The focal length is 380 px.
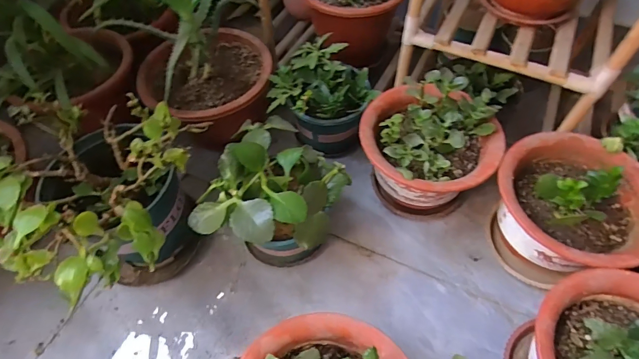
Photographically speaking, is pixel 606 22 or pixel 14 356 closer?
pixel 14 356

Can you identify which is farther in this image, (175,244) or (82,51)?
(175,244)

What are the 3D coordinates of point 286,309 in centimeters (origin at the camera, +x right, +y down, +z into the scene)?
(-4.8, 19.0, 55.0)

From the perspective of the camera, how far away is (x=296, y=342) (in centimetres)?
39.8

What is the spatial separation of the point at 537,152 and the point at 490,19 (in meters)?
0.21

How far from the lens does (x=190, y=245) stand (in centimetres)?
59.4

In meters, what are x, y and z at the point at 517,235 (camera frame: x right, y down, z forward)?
(0.275, 0.078, 0.525)

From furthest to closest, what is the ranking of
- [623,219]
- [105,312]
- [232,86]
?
[232,86]
[105,312]
[623,219]

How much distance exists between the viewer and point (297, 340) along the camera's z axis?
399 millimetres

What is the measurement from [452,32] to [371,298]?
0.40m

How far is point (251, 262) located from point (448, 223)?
0.33 metres

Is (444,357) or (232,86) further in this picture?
(232,86)

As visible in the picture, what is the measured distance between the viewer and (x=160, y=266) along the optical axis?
57.6 centimetres

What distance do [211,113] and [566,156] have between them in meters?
0.53

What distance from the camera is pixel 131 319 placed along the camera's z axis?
0.55m

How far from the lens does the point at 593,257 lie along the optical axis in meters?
0.44

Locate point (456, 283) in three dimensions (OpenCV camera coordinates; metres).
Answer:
(0.204, 0.154, 0.563)

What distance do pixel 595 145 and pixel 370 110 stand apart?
31.1cm

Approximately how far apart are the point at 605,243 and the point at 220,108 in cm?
57.5

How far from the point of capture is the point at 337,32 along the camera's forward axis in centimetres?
68.5

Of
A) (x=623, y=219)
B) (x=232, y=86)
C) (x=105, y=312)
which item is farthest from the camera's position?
(x=232, y=86)

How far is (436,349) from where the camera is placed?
20.38 inches

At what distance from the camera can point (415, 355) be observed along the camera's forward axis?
20.50 inches
